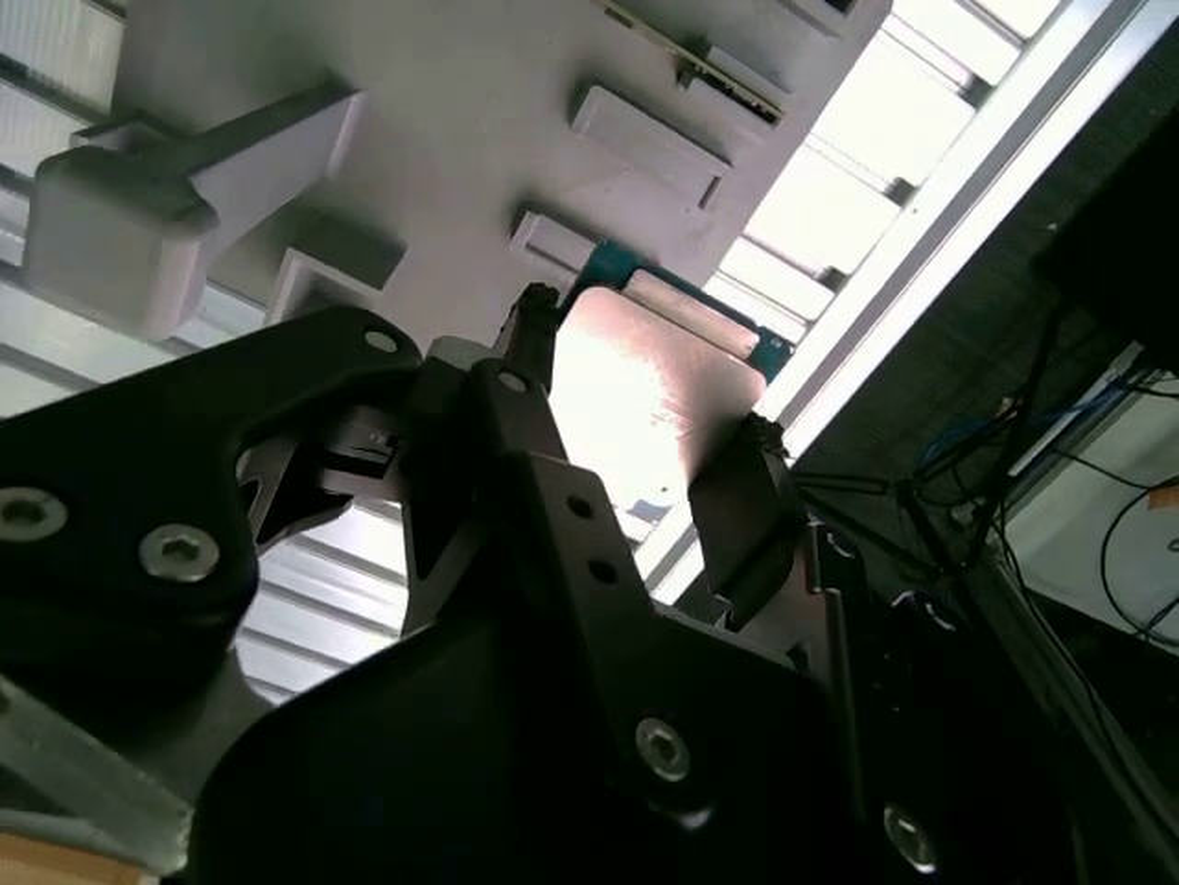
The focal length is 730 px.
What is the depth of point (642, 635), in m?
0.073
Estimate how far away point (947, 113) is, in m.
0.258
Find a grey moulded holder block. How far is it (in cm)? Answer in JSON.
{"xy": [645, 142], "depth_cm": 24.9}
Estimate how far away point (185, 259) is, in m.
0.141
